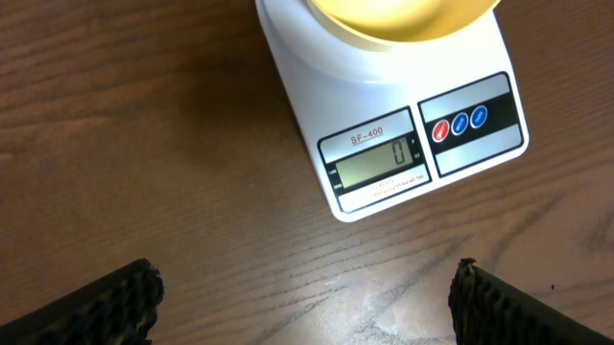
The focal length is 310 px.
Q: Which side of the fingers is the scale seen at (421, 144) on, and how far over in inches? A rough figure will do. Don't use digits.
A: Three inches right.
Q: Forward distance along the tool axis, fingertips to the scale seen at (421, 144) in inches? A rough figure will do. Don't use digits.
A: Five inches.
